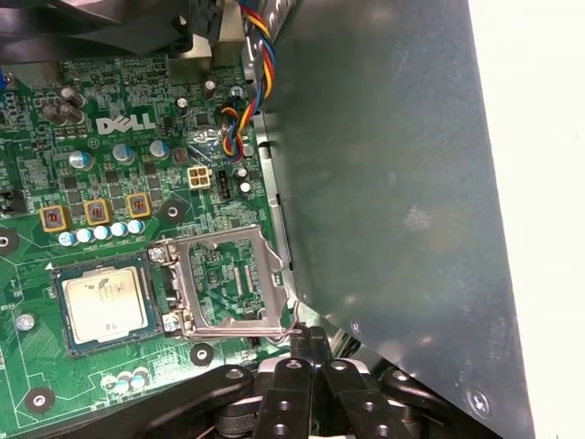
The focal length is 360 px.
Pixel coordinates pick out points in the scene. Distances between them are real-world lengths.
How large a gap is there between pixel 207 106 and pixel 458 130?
0.15 m

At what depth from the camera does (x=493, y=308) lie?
70 millimetres

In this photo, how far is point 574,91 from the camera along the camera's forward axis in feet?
0.22

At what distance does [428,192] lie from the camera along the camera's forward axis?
8.2cm

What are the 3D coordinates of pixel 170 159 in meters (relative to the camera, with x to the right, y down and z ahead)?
(-0.060, -0.034, 0.182)

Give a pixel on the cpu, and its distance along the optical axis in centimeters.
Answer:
(103, 306), 16.7 centimeters

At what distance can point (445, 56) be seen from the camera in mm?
69

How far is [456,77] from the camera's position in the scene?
0.222 ft

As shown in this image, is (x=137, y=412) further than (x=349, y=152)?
No

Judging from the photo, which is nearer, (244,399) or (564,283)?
(564,283)

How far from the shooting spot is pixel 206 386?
9.8 centimetres

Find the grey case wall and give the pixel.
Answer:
(393, 183)

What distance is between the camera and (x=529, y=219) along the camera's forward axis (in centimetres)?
6.5

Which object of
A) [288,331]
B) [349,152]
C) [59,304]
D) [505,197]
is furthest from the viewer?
[288,331]

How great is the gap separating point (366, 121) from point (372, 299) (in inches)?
2.23

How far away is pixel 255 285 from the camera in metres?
0.19

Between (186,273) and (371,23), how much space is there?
0.14m

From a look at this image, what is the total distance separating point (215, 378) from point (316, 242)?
0.08 metres

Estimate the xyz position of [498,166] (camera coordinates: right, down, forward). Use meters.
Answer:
(0.037, -0.011, 0.063)
